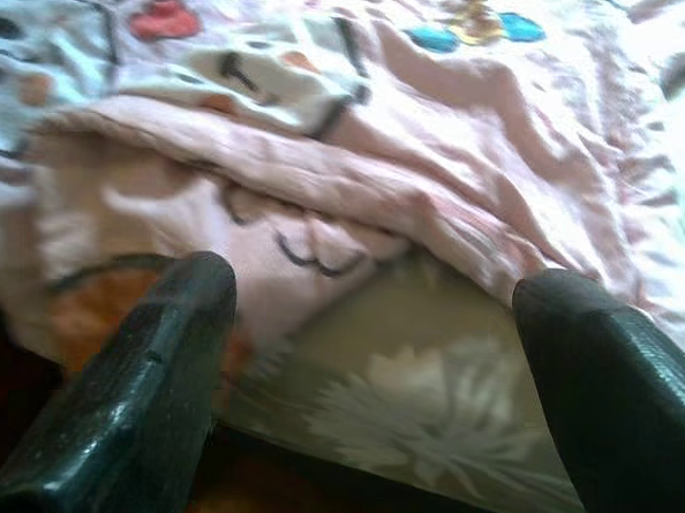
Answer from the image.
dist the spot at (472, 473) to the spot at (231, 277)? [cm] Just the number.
29.9
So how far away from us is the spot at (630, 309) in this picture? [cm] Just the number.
7.4
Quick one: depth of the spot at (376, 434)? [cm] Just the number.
33.7
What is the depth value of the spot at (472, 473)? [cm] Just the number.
32.8
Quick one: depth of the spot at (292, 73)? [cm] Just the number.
31.5
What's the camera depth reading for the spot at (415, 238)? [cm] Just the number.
28.1
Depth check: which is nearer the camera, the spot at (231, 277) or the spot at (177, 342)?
spot at (177, 342)
